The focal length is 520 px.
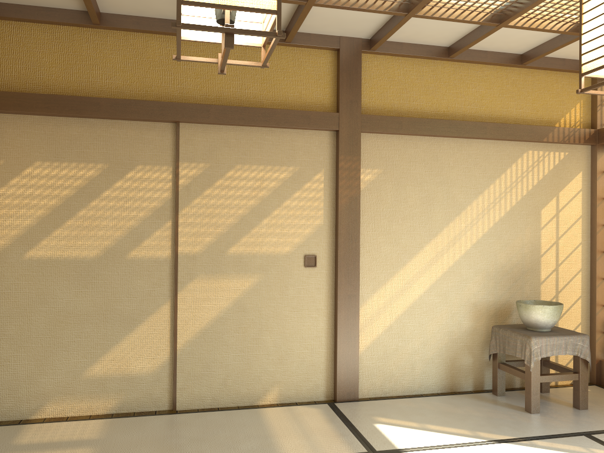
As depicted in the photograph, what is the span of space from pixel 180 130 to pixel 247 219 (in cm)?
86

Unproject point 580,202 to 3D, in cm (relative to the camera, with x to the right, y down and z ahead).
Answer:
(261, -22, 490)

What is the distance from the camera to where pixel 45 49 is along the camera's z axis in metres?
3.84

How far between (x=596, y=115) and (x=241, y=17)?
181 inches

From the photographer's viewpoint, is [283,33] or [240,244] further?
[240,244]

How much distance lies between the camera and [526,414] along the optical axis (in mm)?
4009

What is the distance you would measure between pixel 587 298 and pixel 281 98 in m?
3.39

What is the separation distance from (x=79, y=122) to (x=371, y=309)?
9.00 ft

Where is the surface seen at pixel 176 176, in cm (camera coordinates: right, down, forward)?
(-98, -39, 405)

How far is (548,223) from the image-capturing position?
4.81 meters

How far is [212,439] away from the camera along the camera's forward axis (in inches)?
137

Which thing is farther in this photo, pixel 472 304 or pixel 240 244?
pixel 472 304

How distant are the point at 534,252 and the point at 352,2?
2.80m

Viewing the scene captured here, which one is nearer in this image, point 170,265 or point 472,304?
point 170,265

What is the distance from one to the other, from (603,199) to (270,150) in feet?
10.3

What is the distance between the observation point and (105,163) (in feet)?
13.0

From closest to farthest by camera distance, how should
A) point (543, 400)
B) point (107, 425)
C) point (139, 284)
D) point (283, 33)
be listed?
point (283, 33), point (107, 425), point (139, 284), point (543, 400)

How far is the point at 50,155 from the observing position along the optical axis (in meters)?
3.88

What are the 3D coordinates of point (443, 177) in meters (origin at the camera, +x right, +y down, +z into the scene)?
(1.24, -0.43, 4.57)

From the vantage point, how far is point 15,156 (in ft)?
12.5

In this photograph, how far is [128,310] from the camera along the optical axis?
13.1ft

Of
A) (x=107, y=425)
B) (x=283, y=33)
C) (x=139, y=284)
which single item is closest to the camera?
(x=283, y=33)

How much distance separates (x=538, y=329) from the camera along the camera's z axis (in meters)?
4.24
